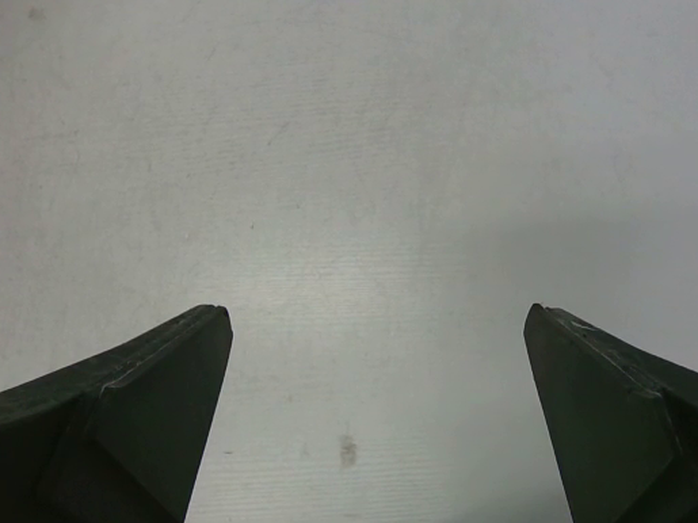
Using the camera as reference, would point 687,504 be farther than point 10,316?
No

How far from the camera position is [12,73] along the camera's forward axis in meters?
0.486

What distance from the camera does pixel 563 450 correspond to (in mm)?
122

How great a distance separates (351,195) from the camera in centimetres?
40.5

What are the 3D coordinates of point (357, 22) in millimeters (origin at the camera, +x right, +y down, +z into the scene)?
(7, -198, 432)

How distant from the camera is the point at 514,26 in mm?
405

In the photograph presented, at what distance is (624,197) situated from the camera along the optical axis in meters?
0.366

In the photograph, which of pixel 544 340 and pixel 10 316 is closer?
pixel 544 340

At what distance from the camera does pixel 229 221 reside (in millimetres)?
420

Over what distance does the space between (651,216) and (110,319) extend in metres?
0.408

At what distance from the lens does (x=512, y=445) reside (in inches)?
13.84

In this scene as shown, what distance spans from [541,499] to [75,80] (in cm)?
49.9

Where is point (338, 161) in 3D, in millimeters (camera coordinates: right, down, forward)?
(-8, -77, 412)

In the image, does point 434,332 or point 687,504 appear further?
point 434,332

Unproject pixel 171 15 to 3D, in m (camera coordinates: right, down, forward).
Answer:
(-0.156, -0.217, 0.467)

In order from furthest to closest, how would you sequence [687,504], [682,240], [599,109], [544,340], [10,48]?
1. [10,48]
2. [599,109]
3. [682,240]
4. [544,340]
5. [687,504]

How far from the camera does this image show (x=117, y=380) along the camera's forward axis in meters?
0.094

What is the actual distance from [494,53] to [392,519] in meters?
0.347

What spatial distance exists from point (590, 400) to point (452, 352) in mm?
268

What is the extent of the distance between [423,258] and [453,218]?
0.036 meters

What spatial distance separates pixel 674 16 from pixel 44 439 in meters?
0.472

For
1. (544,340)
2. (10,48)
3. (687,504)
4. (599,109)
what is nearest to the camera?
(687,504)

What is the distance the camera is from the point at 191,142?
0.439 meters
